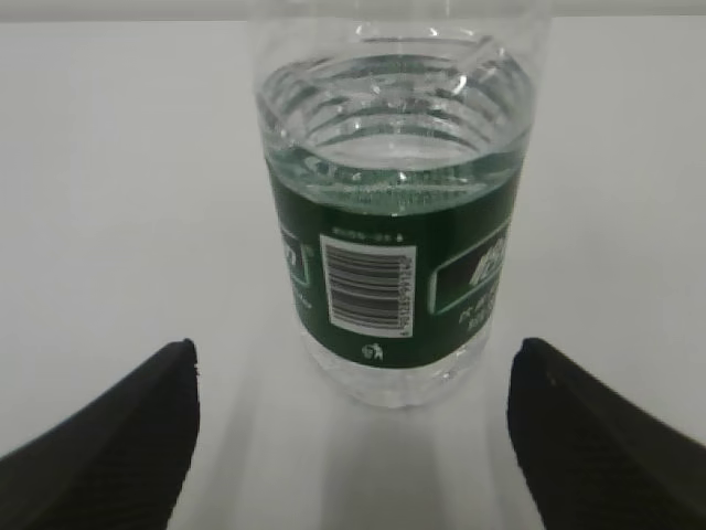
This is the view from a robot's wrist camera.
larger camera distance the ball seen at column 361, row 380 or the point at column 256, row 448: Ball not found
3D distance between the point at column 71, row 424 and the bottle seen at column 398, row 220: 0.066 meters
